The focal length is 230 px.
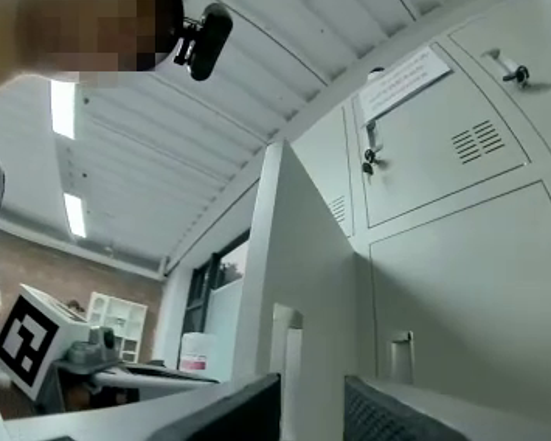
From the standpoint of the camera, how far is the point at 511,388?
4.74 inches

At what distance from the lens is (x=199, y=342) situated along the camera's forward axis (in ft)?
5.009

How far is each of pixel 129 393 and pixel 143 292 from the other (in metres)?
4.866

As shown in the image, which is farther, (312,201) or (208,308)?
(208,308)

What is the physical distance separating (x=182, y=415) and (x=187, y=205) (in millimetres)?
3176

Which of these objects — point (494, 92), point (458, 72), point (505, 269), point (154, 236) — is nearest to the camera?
point (505, 269)

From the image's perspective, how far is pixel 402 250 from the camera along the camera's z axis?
304mm

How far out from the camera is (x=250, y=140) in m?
2.113

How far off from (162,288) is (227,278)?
2290mm

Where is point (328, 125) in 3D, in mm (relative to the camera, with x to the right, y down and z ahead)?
(142, -273, 644)

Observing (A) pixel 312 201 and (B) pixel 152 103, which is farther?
(B) pixel 152 103

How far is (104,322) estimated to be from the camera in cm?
353.5

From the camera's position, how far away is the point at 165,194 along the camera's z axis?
9.301ft

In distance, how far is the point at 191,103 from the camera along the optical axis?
1825 mm

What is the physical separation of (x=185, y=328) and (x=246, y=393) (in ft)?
13.357

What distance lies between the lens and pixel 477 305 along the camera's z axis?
19.0 centimetres

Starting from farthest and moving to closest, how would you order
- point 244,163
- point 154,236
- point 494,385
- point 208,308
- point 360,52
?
point 154,236
point 208,308
point 244,163
point 360,52
point 494,385

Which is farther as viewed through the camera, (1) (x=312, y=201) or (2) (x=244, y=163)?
(2) (x=244, y=163)

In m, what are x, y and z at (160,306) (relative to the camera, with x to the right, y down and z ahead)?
(-2.229, 1.559, 4.143)

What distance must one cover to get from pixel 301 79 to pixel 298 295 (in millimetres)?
1787

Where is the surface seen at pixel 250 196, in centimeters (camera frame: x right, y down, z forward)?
(-24.6, -23.9, 235.3)

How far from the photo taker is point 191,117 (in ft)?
6.355

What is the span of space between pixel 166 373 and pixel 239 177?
2.358 metres
